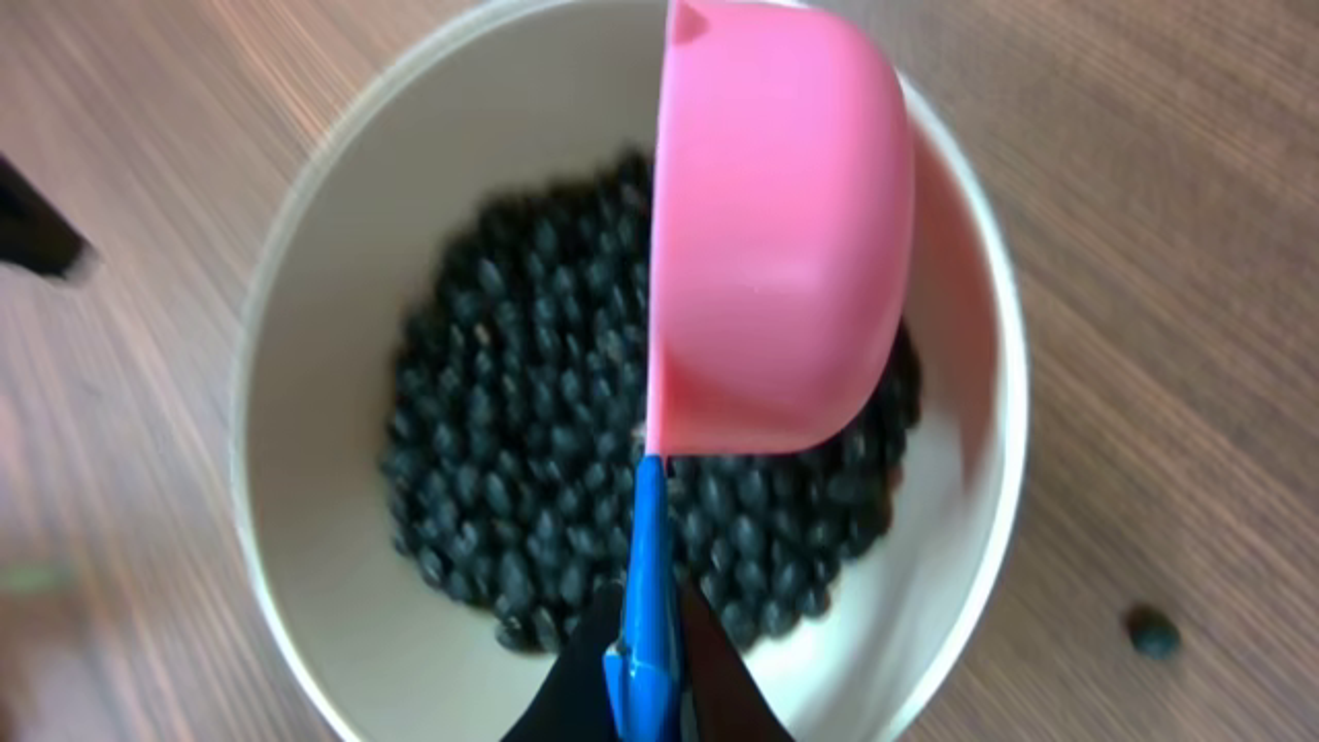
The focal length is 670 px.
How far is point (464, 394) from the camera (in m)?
0.186
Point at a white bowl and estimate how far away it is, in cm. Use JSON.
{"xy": [510, 104], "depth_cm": 17.4}
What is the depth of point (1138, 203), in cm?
18.3
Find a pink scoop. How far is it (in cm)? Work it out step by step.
Location: (780, 238)
Endpoints: (654, 226), (910, 233)
Size in pixels = sqrt((910 - 654)**2 + (233 - 226)**2) = 256 px
Real size ~ 3.7 cm
Depth = focal length * real size / size in pixels = 670 * 3.7 / 256 = 9.7 cm
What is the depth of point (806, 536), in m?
0.158
